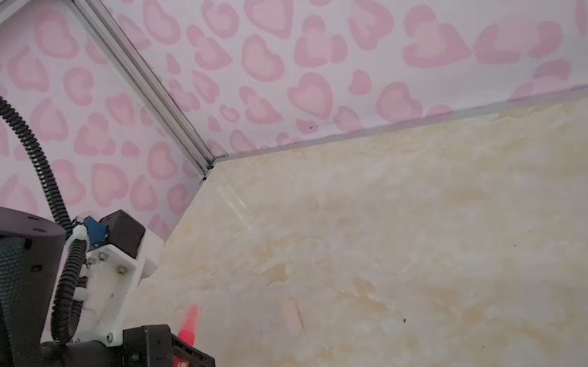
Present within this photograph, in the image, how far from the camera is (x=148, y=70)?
2.321 ft

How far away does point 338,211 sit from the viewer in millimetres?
493

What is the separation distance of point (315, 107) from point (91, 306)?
45.4cm

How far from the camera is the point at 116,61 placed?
2.230 ft

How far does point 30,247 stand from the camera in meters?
0.160

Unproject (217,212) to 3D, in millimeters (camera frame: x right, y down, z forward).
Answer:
(-126, 45, 629)

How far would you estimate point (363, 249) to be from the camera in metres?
0.432

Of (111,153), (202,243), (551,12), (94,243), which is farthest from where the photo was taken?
(111,153)

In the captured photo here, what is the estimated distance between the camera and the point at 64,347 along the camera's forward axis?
0.695ft

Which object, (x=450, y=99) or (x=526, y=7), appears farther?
(x=450, y=99)

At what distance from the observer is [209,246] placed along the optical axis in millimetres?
575

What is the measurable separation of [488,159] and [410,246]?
0.392 ft

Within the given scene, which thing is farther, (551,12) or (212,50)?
(212,50)

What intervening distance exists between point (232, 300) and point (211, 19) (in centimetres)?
38.0

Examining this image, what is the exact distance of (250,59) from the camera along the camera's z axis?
0.611m

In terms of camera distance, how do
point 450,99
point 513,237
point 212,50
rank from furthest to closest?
point 212,50, point 450,99, point 513,237

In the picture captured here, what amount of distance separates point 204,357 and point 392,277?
0.191 meters

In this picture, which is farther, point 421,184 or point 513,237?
point 421,184

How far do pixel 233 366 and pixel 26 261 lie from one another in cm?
29.0

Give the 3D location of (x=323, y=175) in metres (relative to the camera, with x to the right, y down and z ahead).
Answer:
(0.036, -0.008, 0.558)

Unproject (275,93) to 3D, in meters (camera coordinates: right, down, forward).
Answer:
(-0.034, -0.130, 0.637)

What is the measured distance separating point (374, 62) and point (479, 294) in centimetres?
30.6

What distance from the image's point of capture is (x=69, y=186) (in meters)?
0.608
